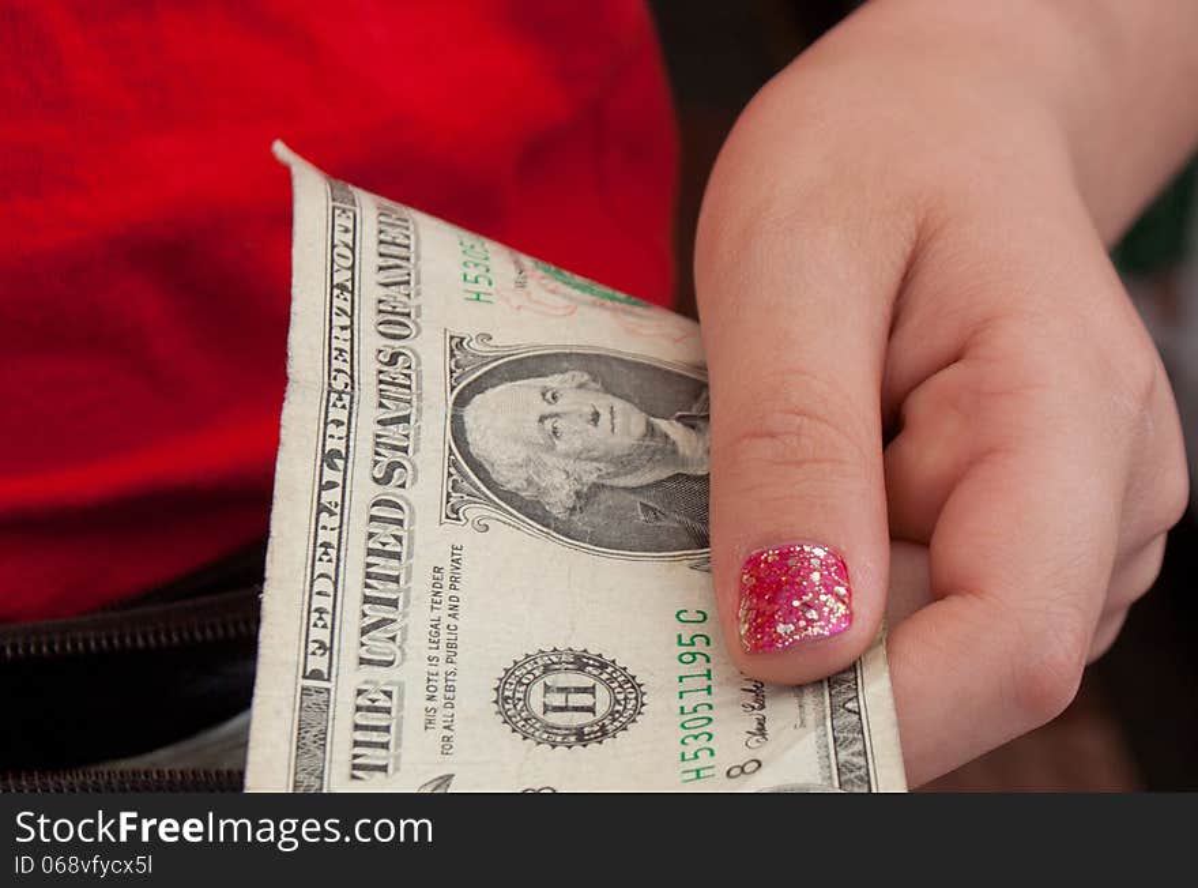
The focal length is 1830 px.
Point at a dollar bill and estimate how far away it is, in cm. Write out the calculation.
Location: (508, 537)
Edges: (279, 145), (688, 787)
Span in pixels = √((688 - 279)² + (787 - 145)²) = 761 px
Actual span ≈ 7.9 cm
Distance = focal length × actual span / span in pixels = 1830 × 7.9 / 761 = 19.0 cm
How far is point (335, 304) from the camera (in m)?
0.198
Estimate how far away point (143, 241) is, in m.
0.198
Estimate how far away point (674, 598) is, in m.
0.192
